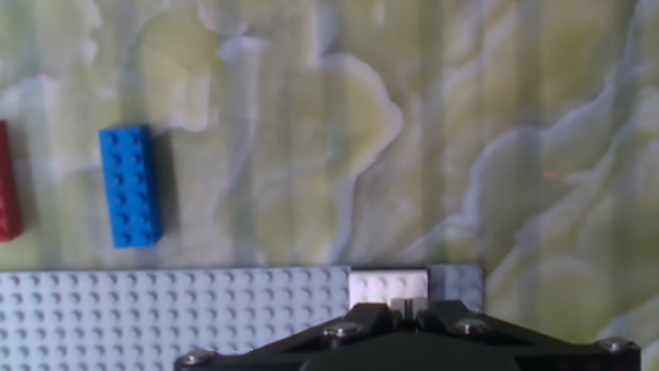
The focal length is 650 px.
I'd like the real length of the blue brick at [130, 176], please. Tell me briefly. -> The longest side of the blue brick at [130, 176] is approximately 0.047 meters.
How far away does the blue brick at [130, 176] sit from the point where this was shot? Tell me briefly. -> The blue brick at [130, 176] has a depth from the camera of 0.255 meters.
